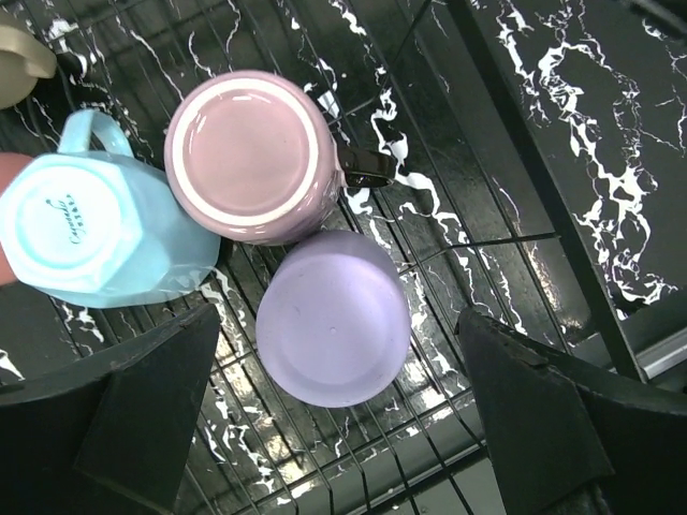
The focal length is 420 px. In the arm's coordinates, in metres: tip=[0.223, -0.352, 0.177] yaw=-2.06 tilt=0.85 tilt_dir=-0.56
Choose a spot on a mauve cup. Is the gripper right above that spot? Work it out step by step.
Mauve cup: at (259, 171)
Spot straight below the gripper: (337, 311)
Gap right in the image ≈ -0.036 m
Gap up in the image ≈ 0.063 m
Image right, in the arm's axes = (cos(yaw), sin(yaw)) = (cos(-2.06), sin(-2.06)) = (-0.470, -0.883)
Image up, in the arm's axes = (-sin(yaw), cos(yaw)) = (0.883, -0.470)
Move = gap right × image right + gap up × image up = -0.036 × (-0.470, -0.883) + 0.063 × (0.883, -0.470) = (0.073, 0.002) m
Goal = tip + move = (0.223, -0.352) + (0.073, 0.002) = (0.296, -0.350) m
Length of the move = √(0.073² + 0.002²) = 0.073 m
Lined up (within 0.02 m)? 0.073 ≥ 0.02, so no
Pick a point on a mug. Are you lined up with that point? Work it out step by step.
Mug: at (27, 61)
Spot straight below the gripper: (337, 311)
Gap right in the image ≈ -0.181 m
Gap up in the image ≈ 0.135 m
Image right, in the arm's axes = (cos(yaw), sin(yaw)) = (cos(-2.06), sin(-2.06)) = (-0.470, -0.883)
Image up, in the arm's axes = (-sin(yaw), cos(yaw)) = (0.883, -0.470)
Move = gap right × image right + gap up × image up = -0.181 × (-0.470, -0.883) + 0.135 × (0.883, -0.470) = (0.204, 0.096) m
Goal = tip + move = (0.223, -0.352) + (0.204, 0.096) = (0.427, -0.256) m
Length of the move = √(0.204² + 0.096²) = 0.225 m
Lined up (within 0.02 m)? 0.225 ≥ 0.02, so no
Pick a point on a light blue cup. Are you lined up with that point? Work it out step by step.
Light blue cup: at (97, 233)
Spot straight below the gripper: (337, 311)
Gap right in the image ≈ -0.101 m
Gap up in the image ≈ 0.030 m
Image right, in the arm's axes = (cos(yaw), sin(yaw)) = (cos(-2.06), sin(-2.06)) = (-0.470, -0.883)
Image up, in the arm's axes = (-sin(yaw), cos(yaw)) = (0.883, -0.470)
Move = gap right × image right + gap up × image up = -0.101 × (-0.470, -0.883) + 0.030 × (0.883, -0.470) = (0.074, 0.075) m
Goal = tip + move = (0.223, -0.352) + (0.074, 0.075) = (0.297, -0.277) m
Length of the move = √(0.074² + 0.075²) = 0.105 m
Lined up (within 0.02 m)? 0.105 ≥ 0.02, so no
